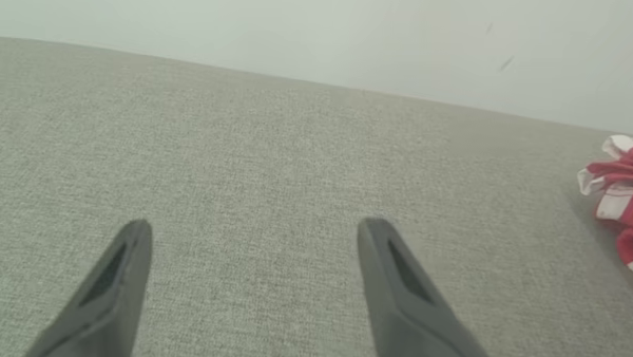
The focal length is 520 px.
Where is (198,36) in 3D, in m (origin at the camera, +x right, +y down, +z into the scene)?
(-0.142, -0.170, 0.615)

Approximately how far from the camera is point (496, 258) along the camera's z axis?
0.272m

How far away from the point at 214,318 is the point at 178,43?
486 millimetres

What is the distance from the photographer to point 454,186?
32.6cm

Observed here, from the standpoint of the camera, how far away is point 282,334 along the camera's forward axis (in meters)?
0.205

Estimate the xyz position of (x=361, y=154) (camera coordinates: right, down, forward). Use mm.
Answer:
(28, -15, 338)

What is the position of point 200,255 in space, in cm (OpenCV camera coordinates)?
(-5.4, 3.5, 23.1)

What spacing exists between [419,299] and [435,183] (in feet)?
0.790

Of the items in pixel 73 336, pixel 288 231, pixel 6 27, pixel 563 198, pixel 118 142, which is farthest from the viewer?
pixel 6 27

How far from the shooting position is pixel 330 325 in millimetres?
213

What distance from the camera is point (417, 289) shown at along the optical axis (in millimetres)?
93

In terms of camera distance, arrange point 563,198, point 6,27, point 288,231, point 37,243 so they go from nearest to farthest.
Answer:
point 37,243 → point 288,231 → point 563,198 → point 6,27

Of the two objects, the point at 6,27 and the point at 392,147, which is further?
the point at 6,27

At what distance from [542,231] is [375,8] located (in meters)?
0.382

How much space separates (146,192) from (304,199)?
0.085 metres

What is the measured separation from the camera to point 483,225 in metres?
0.295

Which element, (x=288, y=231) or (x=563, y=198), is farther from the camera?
(x=563, y=198)

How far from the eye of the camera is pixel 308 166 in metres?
0.312

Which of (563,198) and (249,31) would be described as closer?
(563,198)

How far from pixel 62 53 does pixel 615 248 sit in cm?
42.4

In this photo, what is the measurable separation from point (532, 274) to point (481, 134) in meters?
0.164

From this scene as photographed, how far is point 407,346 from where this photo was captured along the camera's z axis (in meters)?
0.084

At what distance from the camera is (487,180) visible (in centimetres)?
34.2
